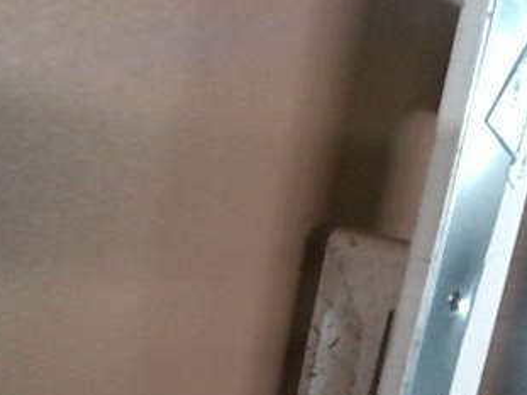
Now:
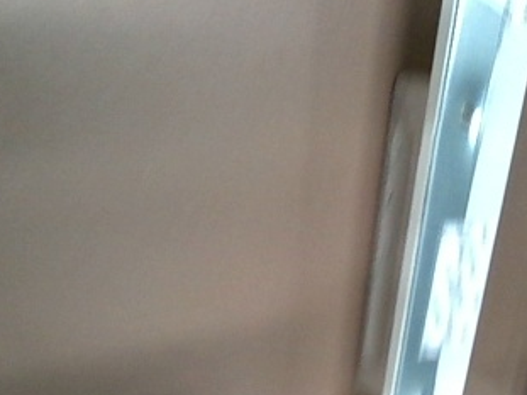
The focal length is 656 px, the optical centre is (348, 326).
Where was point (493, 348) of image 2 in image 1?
out of view
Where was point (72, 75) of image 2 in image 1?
out of view
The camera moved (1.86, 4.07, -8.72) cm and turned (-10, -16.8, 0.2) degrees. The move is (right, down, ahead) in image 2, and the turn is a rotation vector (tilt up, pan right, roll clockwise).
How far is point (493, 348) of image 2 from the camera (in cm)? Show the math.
In image 1: out of view, so can't triangulate
Estimated depth ≈ 34.7 cm
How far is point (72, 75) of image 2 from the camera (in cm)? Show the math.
In image 1: out of view, so can't triangulate
Estimated depth ≈ 18.5 cm
